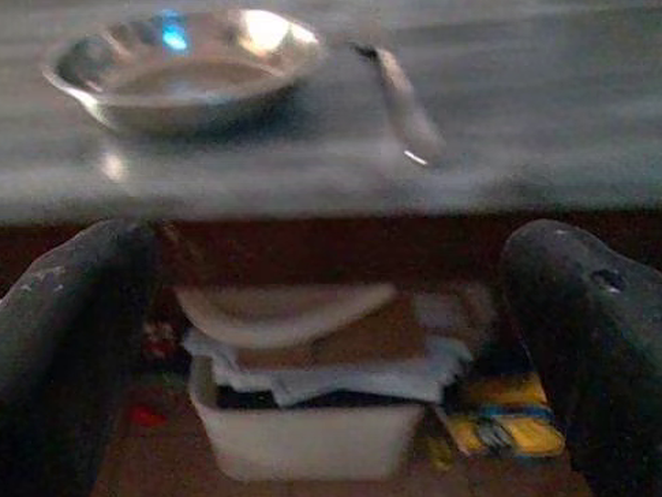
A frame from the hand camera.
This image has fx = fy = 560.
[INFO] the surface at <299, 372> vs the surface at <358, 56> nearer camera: the surface at <358, 56>
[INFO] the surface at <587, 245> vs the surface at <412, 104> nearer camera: the surface at <587, 245>
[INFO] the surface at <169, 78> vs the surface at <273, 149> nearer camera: the surface at <273, 149>
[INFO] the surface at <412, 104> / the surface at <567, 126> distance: 8 centimetres
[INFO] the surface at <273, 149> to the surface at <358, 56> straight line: 12 centimetres
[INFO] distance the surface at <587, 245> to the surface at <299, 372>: 67 centimetres
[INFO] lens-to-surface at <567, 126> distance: 29 centimetres
